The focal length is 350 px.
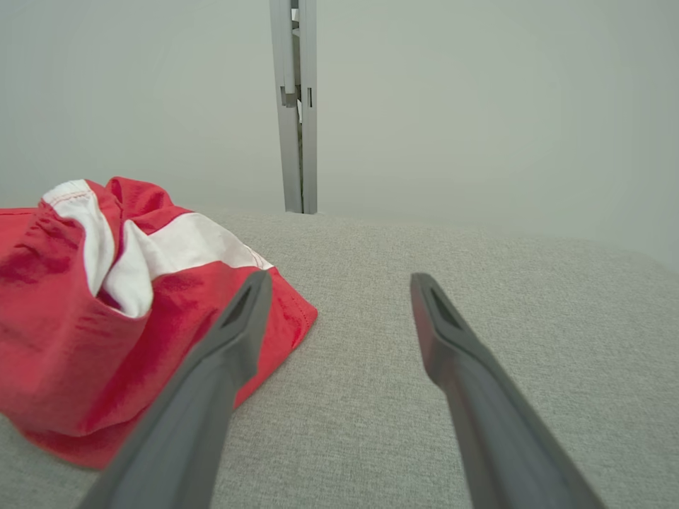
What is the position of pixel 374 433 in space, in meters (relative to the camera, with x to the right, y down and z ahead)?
(0.021, 0.106, 0.207)

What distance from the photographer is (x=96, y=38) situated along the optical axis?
26.17 inches

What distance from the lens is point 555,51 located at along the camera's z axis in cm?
59.3

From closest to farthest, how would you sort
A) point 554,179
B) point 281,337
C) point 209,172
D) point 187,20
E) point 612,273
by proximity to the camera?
point 281,337, point 612,273, point 187,20, point 554,179, point 209,172

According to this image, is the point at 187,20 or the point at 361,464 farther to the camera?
the point at 187,20

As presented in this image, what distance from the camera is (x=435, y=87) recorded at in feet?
2.11

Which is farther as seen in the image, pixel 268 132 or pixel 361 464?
pixel 268 132

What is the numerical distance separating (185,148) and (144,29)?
232 mm

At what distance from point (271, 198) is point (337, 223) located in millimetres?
380

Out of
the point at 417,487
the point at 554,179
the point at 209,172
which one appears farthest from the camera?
the point at 209,172

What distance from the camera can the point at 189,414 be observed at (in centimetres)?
6.3

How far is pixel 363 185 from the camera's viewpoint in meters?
0.75

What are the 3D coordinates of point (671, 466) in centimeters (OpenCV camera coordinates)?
(18.9, 12.1, 19.5)

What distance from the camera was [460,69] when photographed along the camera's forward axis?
0.62 meters

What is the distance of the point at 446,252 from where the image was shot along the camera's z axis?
1.290ft

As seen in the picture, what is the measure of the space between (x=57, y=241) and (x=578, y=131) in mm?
786

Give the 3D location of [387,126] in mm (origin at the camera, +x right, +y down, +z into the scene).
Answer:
(95, -250, 688)

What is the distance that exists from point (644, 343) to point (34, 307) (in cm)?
41.0

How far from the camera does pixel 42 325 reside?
156 mm

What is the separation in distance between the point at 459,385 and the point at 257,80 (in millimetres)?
727

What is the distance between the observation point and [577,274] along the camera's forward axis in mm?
365

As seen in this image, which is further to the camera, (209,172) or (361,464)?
(209,172)

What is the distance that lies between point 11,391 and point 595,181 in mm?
867
